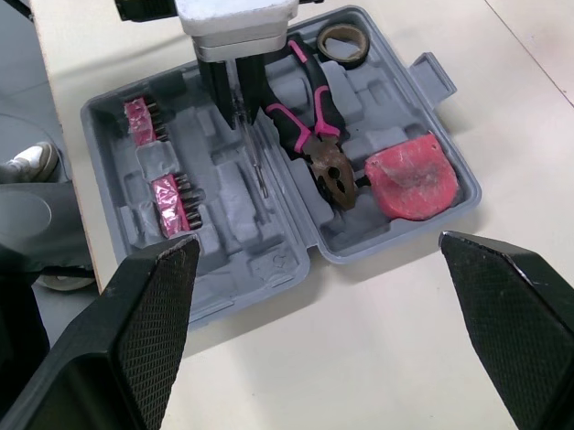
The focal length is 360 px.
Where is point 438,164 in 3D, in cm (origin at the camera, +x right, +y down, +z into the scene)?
(10.5, -3.5, 24.8)

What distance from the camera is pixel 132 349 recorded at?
0.201 ft

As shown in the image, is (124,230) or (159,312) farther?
(124,230)

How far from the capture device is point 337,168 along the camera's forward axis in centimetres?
25.6

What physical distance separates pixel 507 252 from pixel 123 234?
23.9 cm

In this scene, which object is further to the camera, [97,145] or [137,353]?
[97,145]

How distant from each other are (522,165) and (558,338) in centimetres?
24.6

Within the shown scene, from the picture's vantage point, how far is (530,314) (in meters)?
0.066

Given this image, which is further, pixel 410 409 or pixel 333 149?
pixel 333 149

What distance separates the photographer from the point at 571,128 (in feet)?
0.891

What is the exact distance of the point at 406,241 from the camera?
244 mm

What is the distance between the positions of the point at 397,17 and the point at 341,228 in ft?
0.677

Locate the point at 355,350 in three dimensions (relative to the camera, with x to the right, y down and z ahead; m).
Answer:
(0.043, 0.087, 0.228)

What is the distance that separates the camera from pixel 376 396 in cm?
22.0

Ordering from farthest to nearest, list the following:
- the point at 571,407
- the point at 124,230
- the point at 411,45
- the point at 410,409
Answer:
the point at 411,45 > the point at 124,230 > the point at 410,409 > the point at 571,407

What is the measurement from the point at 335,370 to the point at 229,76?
0.206 m

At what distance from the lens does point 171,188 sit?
261 mm

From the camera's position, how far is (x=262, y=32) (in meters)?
0.152

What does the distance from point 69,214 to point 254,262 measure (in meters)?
0.258

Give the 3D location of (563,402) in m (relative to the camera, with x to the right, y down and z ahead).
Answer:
(0.047, 0.032, 0.060)

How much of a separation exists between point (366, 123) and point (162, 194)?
0.528 feet

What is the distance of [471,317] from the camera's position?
0.289 feet

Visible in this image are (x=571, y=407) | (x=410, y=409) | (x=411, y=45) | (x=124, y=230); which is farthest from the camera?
(x=411, y=45)
